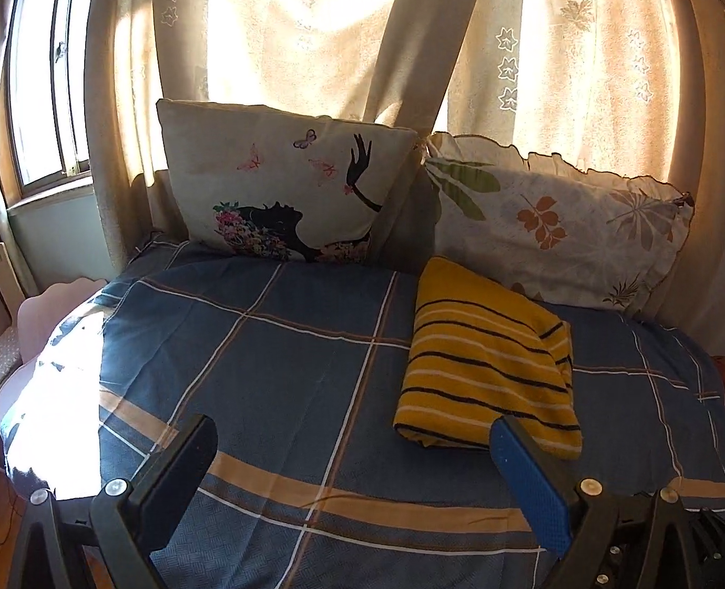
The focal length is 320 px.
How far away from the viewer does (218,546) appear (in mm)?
188

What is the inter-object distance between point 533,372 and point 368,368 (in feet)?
0.61

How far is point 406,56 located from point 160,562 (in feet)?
2.09

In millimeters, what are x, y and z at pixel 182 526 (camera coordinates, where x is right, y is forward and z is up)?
(-159, 197, -201)

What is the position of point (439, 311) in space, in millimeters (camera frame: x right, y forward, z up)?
(87, 358, -19)

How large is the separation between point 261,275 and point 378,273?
0.617 feet

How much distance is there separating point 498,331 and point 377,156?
0.827 feet

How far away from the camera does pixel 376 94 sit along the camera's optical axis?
39.8 centimetres

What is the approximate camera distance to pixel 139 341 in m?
0.38

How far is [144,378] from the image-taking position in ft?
1.07

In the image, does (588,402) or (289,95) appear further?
(289,95)

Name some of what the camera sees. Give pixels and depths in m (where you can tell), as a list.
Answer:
- window (46, 84)
- blue checked bed cover (277, 368): 0.361 m

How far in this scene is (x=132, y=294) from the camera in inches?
17.02

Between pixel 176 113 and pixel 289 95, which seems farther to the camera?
pixel 289 95

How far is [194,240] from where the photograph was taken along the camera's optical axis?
1.809 ft

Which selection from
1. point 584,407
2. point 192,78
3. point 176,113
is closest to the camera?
point 584,407

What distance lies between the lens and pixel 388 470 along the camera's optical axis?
26.5 centimetres

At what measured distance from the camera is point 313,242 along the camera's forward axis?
19.31 inches
